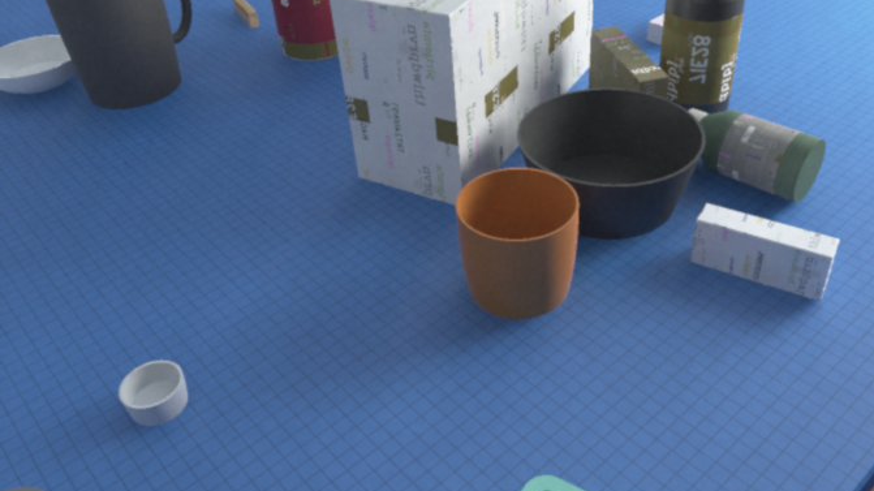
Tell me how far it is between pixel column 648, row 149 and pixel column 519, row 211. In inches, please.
5.5

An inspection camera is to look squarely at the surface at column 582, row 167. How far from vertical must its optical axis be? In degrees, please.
0

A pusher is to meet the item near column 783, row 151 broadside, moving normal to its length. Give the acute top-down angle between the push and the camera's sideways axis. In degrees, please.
42

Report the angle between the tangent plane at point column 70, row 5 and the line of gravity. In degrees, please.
1

